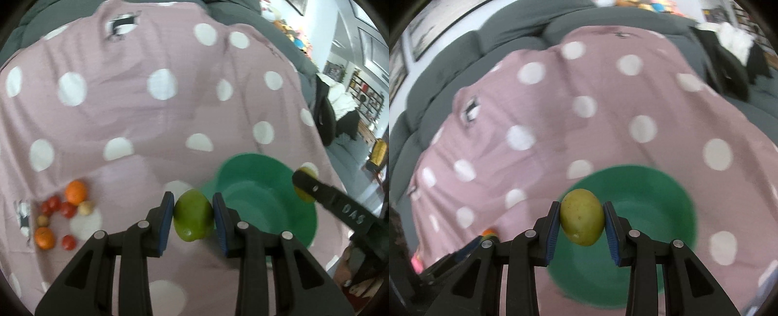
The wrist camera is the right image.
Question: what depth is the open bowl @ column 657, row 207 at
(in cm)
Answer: roughly 21.8 cm

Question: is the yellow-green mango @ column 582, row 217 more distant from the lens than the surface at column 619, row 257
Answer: yes

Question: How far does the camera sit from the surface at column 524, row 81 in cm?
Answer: roughly 31.3 cm

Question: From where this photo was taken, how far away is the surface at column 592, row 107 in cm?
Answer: roughly 39.5 cm

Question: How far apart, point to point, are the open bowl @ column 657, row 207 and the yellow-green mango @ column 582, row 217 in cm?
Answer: roughly 17.5 cm

